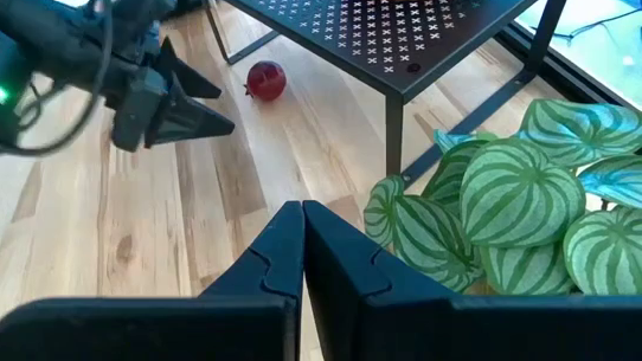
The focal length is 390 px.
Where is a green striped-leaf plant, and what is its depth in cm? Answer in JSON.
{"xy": [521, 194], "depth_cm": 19.9}
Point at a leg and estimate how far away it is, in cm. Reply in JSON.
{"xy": [241, 55], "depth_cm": 56.2}
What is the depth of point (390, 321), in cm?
4.9
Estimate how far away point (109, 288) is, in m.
0.371
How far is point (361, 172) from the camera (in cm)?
38.7
